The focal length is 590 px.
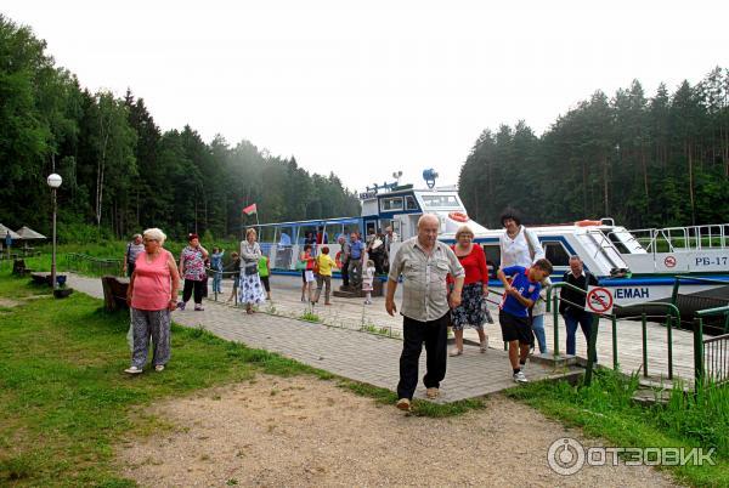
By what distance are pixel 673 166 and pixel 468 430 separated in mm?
57868

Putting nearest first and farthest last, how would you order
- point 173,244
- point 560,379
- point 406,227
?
point 560,379
point 406,227
point 173,244

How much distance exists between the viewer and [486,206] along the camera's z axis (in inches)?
3120

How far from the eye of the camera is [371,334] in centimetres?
922

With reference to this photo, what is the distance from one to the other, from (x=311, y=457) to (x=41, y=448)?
80.0 inches

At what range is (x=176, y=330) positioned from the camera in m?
9.61

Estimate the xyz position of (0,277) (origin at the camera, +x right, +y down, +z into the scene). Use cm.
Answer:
(-1506, 138, 2441)

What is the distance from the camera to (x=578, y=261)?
8.54 meters

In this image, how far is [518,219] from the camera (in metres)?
7.34

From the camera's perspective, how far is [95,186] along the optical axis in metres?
62.1

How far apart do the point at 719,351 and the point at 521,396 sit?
2284 mm

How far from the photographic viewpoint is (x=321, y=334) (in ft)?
30.7

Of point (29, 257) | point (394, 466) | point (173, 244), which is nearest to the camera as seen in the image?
point (394, 466)

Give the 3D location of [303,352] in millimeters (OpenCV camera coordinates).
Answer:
(-818, 1449, 7855)

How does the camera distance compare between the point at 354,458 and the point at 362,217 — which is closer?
the point at 354,458

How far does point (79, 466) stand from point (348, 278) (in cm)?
1600

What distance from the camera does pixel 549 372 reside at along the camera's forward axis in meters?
6.42

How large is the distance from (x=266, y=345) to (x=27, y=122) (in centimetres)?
4129

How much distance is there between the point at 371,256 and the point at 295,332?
10.6 m

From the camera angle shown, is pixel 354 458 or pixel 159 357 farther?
pixel 159 357

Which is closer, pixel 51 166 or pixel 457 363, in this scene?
pixel 457 363

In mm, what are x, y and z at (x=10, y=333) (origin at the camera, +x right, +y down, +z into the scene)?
(-6069, 1530, 10102)

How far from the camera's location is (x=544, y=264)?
633 centimetres
